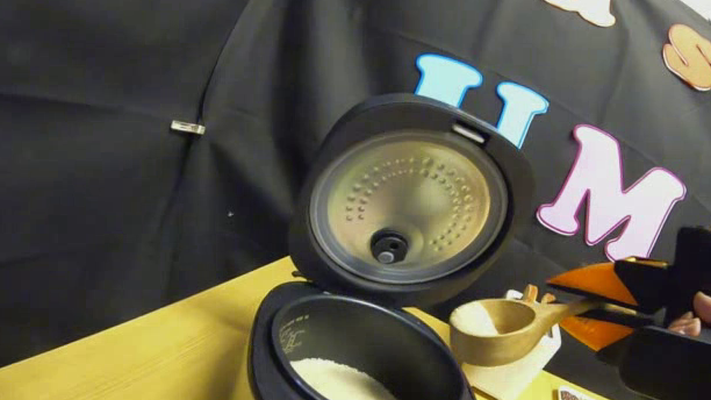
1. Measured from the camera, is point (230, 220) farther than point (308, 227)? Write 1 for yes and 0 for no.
1
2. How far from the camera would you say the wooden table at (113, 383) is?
0.29 m or so.
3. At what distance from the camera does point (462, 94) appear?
The depth is 0.85 m.
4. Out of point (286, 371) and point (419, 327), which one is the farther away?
Point (419, 327) is the more distant one.
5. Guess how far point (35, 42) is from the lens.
Approximately 0.41 m.
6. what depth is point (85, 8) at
Approximately 0.48 m.
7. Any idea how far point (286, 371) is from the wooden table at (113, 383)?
Looks like 0.23 m.
